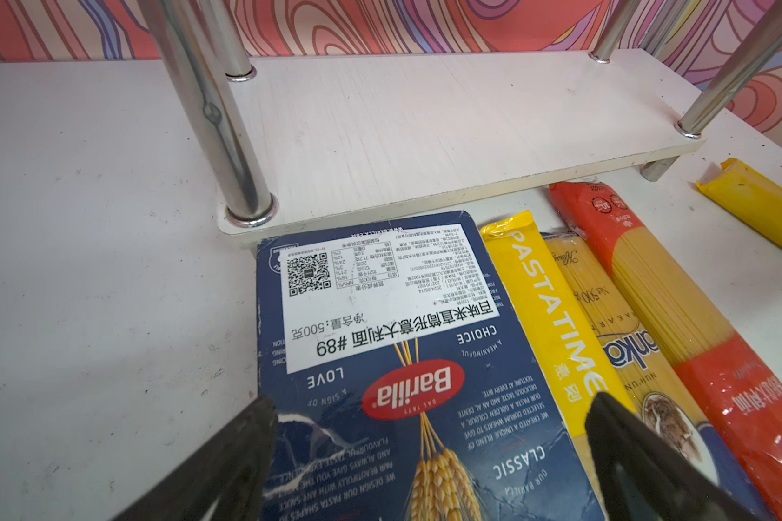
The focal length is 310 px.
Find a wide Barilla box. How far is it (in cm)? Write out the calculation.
Location: (423, 431)
Opposite edges: (259, 371), (538, 366)
Apparent size = √((538 − 259)² + (371 − 366)²) = 279 px
True size ≈ 14.2 cm
Depth = focal length × true size ÷ apparent size = 310 × 14.2 ÷ 279 = 15.8 cm
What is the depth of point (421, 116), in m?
0.299
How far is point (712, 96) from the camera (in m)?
0.336
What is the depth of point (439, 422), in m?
0.148
